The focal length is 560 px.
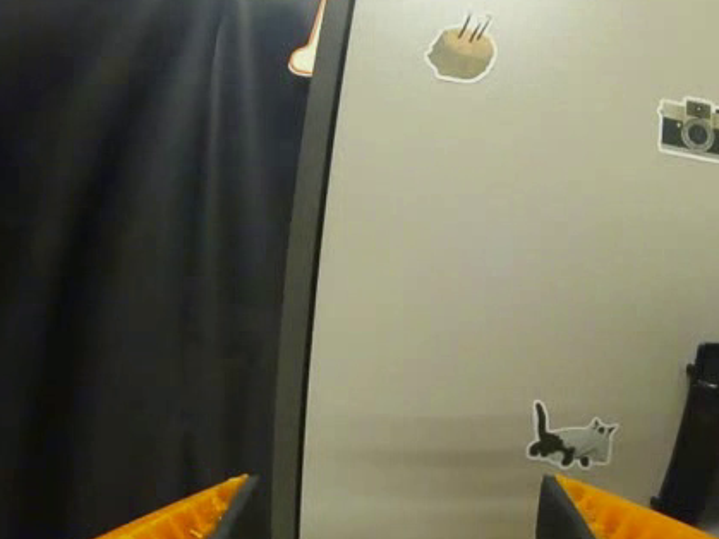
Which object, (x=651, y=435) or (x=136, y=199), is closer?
(x=651, y=435)

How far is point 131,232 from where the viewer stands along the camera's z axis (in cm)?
68.6

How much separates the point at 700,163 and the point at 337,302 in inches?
8.36

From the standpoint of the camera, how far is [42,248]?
582mm

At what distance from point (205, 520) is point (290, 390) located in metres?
0.162

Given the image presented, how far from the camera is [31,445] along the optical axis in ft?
1.902

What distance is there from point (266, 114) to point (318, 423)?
692 millimetres

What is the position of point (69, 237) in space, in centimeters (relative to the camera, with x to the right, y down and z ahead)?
(-36.0, -4.0, 61.2)

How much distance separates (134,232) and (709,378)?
0.673 metres

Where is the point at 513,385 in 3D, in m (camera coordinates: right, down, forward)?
(0.079, 0.069, 0.271)

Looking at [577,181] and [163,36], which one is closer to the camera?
[577,181]

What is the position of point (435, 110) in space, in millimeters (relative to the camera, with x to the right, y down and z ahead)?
(38, -93, 270)

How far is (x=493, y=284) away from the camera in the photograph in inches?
10.62

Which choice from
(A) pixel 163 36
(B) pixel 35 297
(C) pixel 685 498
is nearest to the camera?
(C) pixel 685 498

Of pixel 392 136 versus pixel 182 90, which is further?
pixel 182 90

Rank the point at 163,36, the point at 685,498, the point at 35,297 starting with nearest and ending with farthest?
the point at 685,498, the point at 35,297, the point at 163,36

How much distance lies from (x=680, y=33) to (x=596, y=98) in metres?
0.074

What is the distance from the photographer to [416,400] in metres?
0.279

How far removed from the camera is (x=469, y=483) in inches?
10.94

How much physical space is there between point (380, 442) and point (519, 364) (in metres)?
0.088

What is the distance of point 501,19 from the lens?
0.860 feet

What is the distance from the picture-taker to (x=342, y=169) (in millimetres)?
277

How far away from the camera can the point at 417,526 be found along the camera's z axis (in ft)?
0.935
